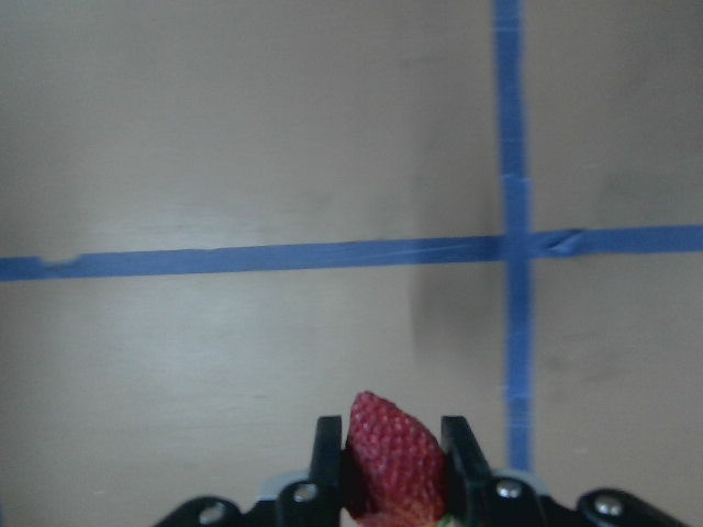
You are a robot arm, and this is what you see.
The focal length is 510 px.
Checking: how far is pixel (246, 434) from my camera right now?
0.216 meters

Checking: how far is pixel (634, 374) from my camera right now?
0.197 meters

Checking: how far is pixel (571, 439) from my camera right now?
0.204 meters

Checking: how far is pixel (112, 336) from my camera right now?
0.212 meters

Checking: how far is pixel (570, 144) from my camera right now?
0.181 meters

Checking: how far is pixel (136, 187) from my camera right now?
0.198 meters

